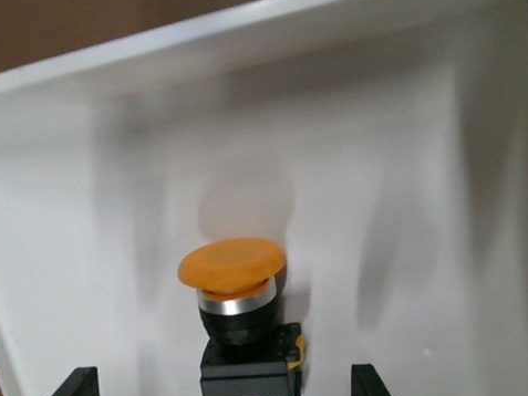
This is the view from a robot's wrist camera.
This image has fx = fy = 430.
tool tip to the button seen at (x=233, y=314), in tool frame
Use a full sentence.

The fingertips will meet the button seen at (x=233, y=314) after a gripper-frame move of 0.004 metres to the right, 0.028 metres up and 0.013 metres back.

